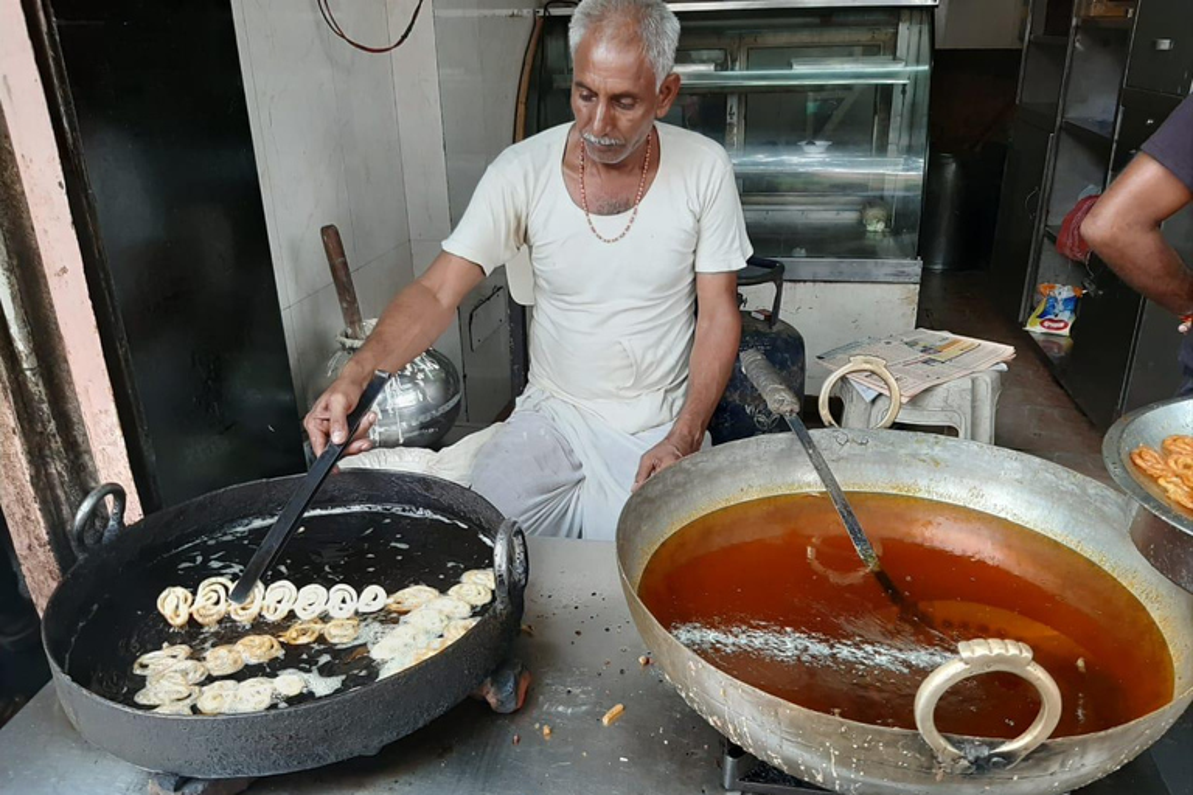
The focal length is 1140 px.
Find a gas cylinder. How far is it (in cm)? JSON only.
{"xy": [775, 350], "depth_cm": 230.2}
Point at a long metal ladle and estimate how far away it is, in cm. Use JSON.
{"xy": [819, 463], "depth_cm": 126.8}
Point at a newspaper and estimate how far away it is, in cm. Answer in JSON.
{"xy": [920, 359], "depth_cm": 240.6}
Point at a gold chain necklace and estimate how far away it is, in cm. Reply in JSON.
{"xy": [636, 199], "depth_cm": 172.3}
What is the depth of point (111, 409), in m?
1.50
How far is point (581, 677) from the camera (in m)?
1.27
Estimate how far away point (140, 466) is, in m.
1.54
